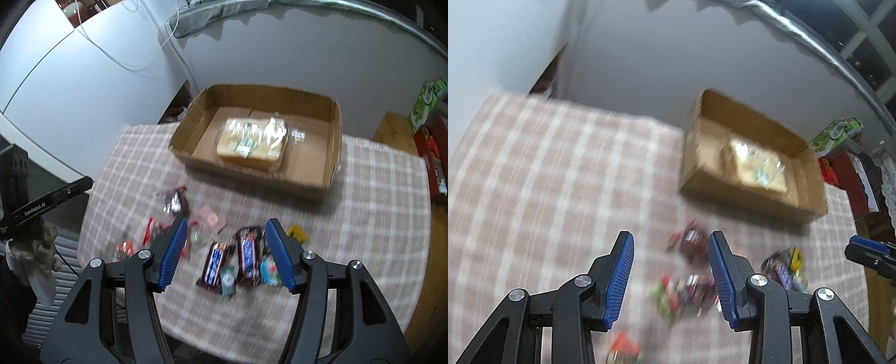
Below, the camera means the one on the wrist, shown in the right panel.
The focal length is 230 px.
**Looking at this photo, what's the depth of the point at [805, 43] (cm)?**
55.0

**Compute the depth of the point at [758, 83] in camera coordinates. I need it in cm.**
72.1

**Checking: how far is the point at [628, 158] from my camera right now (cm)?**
30.3

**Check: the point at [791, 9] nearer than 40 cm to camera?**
No.

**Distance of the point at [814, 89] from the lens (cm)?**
70.6

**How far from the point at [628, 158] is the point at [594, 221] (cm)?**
9.9

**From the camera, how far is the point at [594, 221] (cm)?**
24.6

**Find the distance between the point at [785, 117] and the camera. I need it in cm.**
85.0

